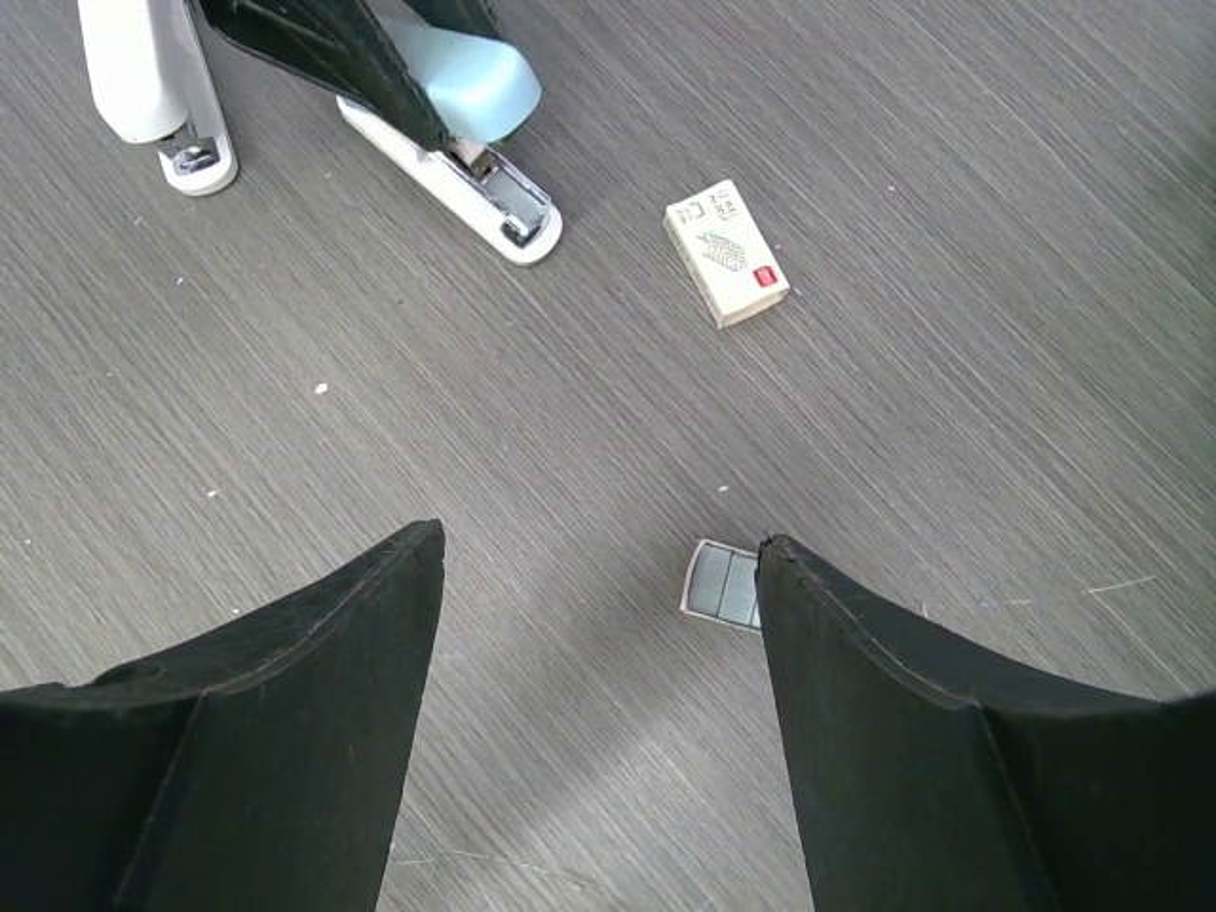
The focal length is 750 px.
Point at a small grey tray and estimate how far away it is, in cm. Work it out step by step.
Location: (719, 580)
Endpoints: (717, 620), (736, 550)
Apparent span = sqrt((736 - 717)**2 + (620 - 550)**2) = 73 px
Actual span ~ 2.8 cm
Distance = focal length * actual span / apparent span = 750 * 2.8 / 73 = 28.8 cm
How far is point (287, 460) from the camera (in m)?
0.308
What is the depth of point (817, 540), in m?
0.303
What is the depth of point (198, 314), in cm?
31.7
